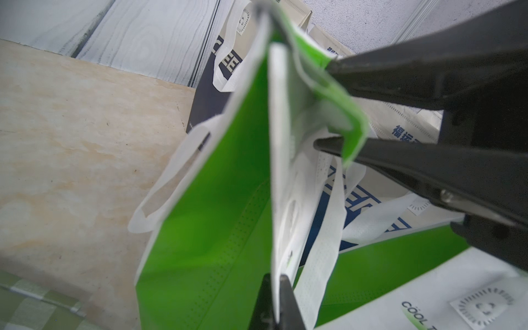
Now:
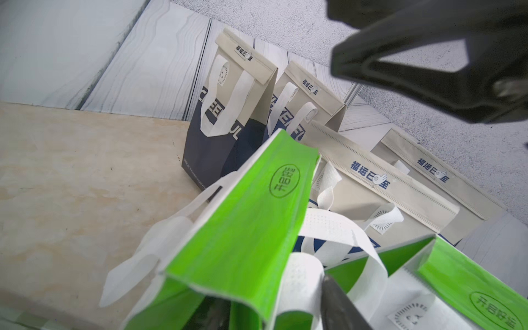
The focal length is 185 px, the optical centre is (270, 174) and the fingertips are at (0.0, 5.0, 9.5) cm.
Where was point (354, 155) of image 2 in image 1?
[398, 118]
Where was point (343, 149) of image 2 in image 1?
[386, 110]
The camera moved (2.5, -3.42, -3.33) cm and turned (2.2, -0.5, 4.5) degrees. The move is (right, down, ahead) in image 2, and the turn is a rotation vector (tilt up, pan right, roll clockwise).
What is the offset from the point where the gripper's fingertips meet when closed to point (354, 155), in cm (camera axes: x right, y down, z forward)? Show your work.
Same point in image 1: (398, 118)
Lens distortion: small
With the camera's turn undone = (398, 118) rotated by (-2.2, 0.5, -4.5) degrees = (394, 116)
Shift in x = 394 - 354 = 40 px
Pixels from centre = 394 - 270 = 124 px
Depth = (focal length * move right - pixels from centre * move ahead) / shift = (185 * 2.5 - 124 * (-3.33)) / 40 = (462.5 - (-412.92)) / 40 = 875.42 / 40 = 21.9 cm
Right of the camera ≈ 9.9 cm
Down from the camera ≈ -2.1 cm
Offset = (right, down, depth) - fingertips = (9.9, -2.1, 21.9) - (0.0, 5.0, 9.5) = (9.9, -7.1, 12.4) cm
Between the fingers? no
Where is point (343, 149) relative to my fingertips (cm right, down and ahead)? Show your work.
Same point in image 1: (386, 110)
Lens distortion: small
With the camera's turn undone = (386, 110) rotated by (-2.2, 0.5, -4.5) degrees = (382, 109)
Shift in y = 109 - 149 = -40 px
Pixels from centre = 109 - 174 = -65 px
Depth = (focal length * move down - pixels from centre * move ahead) / shift = (185 * (-3.42) - (-65) * (-3.33)) / (-40) = (-632.7 - 216.45) / (-40) = -849.15 / (-40) = 21.2 cm
Right of the camera ≈ 8.3 cm
Down from the camera ≈ -2.7 cm
Offset = (right, down, depth) - fingertips = (8.3, -2.7, 21.2) - (0.0, 5.0, 9.5) = (8.3, -7.7, 11.7) cm
Between the fingers? no
